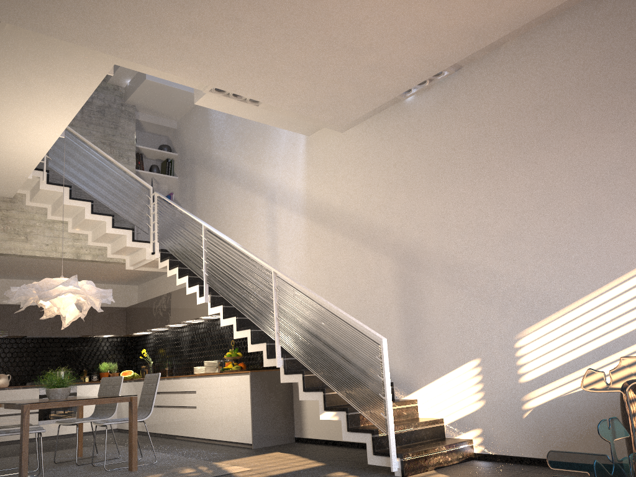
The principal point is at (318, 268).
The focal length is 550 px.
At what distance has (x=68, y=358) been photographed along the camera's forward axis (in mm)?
9925

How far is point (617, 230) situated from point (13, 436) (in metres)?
8.87

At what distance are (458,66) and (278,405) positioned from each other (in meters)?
4.24

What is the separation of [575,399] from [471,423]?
0.97 m

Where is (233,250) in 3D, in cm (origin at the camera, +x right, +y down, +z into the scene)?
(-97, -21, 631)

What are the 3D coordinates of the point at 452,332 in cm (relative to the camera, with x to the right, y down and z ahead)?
(123, 58, 503)

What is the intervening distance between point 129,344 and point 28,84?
6578 millimetres

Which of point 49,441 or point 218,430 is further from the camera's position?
point 49,441

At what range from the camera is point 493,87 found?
192 inches

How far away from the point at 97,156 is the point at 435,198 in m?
5.12

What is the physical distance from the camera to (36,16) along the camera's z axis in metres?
3.89

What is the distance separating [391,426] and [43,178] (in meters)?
5.80

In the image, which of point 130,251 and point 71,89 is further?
point 130,251

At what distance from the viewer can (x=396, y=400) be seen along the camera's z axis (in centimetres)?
524

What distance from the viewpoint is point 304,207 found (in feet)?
22.6

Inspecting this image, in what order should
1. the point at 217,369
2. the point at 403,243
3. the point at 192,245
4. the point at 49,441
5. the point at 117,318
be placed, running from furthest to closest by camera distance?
the point at 117,318 > the point at 49,441 > the point at 217,369 > the point at 192,245 > the point at 403,243

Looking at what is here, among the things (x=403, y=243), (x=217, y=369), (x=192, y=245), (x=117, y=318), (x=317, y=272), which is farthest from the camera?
(x=117, y=318)

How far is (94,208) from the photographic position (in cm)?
864

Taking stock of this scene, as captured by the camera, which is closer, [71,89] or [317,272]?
[71,89]

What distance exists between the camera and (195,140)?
9.41 m

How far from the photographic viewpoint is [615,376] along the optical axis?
141 centimetres

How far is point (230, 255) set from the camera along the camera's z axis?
635cm

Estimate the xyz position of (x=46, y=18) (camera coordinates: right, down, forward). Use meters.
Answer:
(-1.93, -1.78, 3.92)
